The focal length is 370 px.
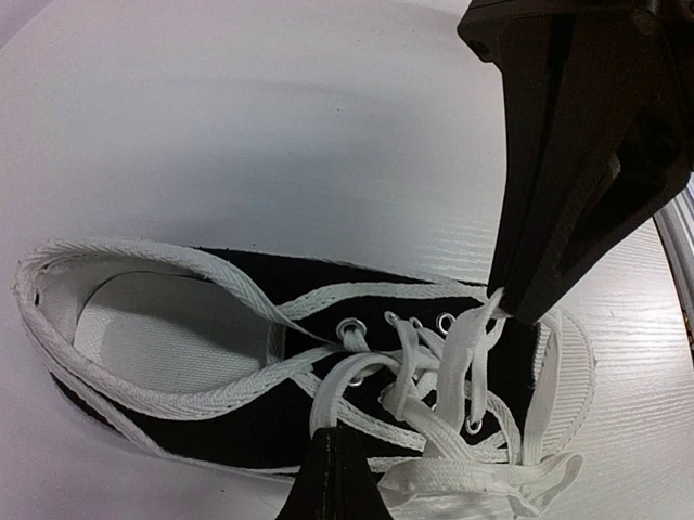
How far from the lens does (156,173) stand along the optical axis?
0.202 m

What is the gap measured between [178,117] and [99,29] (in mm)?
193

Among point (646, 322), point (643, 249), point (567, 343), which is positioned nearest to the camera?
point (567, 343)

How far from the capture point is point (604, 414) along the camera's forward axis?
0.566 feet

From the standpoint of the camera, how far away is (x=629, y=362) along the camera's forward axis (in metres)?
0.192

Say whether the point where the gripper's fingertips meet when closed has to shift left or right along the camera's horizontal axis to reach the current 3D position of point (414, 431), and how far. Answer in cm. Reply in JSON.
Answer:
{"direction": "right", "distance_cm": 2.7}

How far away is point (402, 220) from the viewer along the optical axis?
213 mm

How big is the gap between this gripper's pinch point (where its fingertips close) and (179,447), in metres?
0.048

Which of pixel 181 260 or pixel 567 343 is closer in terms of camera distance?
pixel 181 260

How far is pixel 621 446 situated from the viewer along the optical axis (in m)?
0.163

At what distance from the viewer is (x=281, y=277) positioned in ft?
0.369

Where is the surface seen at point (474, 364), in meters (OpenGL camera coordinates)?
(0.051, -0.041, -0.128)

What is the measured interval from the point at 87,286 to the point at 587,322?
0.899ft

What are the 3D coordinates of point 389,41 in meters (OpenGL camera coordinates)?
(0.050, 0.202, -0.311)

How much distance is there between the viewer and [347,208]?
210 mm

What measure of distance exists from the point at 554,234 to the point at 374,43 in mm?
297

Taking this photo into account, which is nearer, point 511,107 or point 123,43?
point 511,107

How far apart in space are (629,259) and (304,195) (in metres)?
0.260

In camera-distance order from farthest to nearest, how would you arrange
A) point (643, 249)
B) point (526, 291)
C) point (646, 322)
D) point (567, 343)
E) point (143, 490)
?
point (643, 249), point (646, 322), point (567, 343), point (143, 490), point (526, 291)

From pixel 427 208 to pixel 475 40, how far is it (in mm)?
122

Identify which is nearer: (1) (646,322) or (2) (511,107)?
(2) (511,107)

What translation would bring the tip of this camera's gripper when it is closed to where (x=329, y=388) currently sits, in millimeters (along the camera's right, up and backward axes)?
(-2, 16, -4)

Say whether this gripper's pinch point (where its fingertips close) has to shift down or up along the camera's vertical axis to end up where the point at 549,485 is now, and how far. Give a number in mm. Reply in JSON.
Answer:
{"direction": "down", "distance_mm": 44}

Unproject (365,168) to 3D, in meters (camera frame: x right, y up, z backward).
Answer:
(0.018, 0.053, -0.227)

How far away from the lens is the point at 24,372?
136mm

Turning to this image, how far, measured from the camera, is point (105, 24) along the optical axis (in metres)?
0.278

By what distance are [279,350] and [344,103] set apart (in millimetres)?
194
